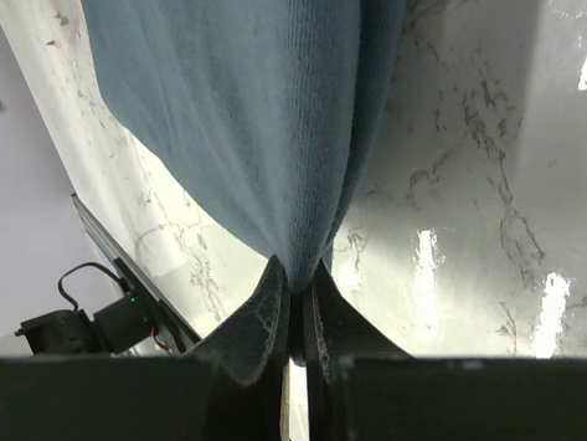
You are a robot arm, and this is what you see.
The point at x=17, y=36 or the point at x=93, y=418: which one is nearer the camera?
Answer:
point at x=93, y=418
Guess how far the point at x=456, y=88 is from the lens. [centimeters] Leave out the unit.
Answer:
11.3
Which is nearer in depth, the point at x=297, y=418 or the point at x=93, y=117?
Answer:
point at x=297, y=418
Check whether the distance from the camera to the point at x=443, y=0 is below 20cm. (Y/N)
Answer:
Y
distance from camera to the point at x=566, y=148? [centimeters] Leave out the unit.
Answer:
9.8
